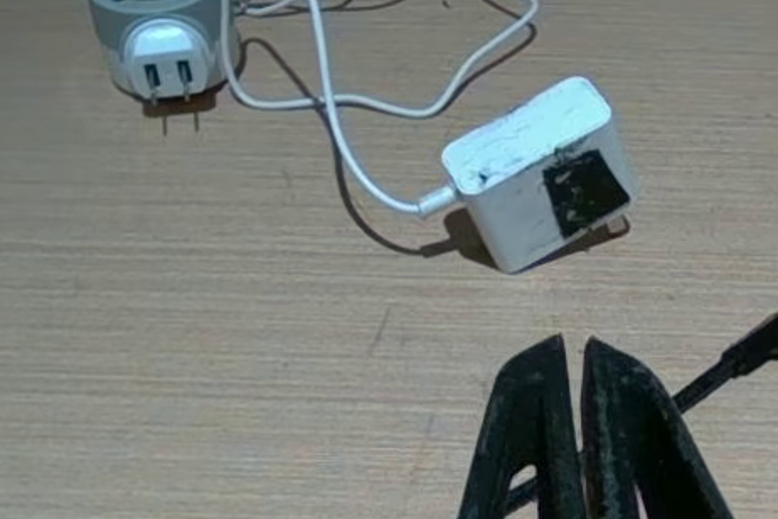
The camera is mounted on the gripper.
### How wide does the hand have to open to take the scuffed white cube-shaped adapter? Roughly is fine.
6 cm.

